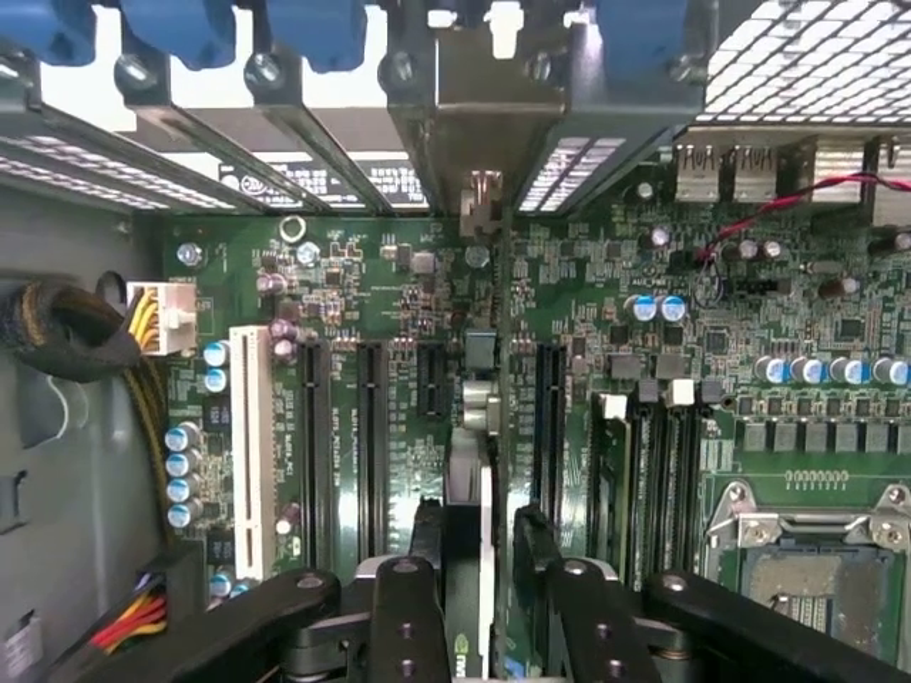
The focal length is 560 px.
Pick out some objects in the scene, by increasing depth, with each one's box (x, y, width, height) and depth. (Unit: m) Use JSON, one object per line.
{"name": "black cable bundle", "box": [0, 280, 174, 262], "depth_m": 0.140}
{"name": "white power connector", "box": [127, 282, 71, 74], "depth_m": 0.182}
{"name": "black power connector", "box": [138, 541, 70, 85], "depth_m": 0.189}
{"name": "green motherboard", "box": [162, 205, 749, 461], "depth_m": 0.195}

